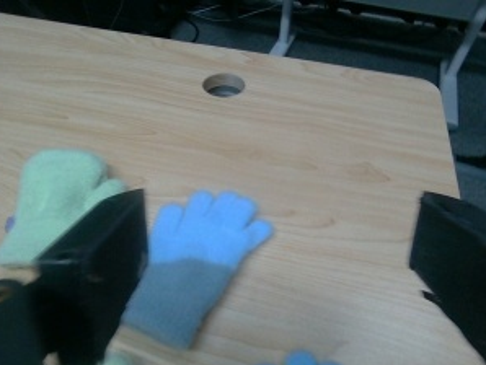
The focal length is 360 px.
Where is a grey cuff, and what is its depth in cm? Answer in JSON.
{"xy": [180, 289], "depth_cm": 23.4}
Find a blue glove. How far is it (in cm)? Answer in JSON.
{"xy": [207, 233], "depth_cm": 26.8}
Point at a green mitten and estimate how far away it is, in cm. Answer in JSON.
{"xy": [66, 183], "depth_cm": 28.2}
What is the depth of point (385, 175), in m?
0.329
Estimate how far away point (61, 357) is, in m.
0.068
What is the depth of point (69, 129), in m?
0.358
